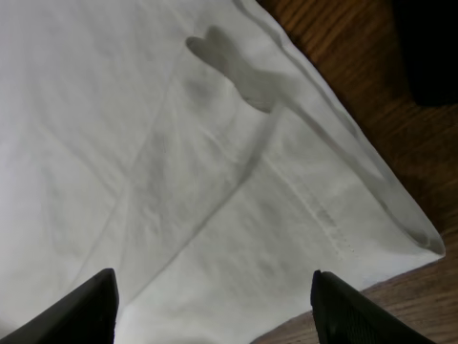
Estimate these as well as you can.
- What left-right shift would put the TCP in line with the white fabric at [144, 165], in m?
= left 0.045
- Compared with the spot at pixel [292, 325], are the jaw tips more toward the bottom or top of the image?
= top
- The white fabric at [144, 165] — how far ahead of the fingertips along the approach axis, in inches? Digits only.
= 3.7
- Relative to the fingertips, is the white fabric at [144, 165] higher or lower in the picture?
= higher
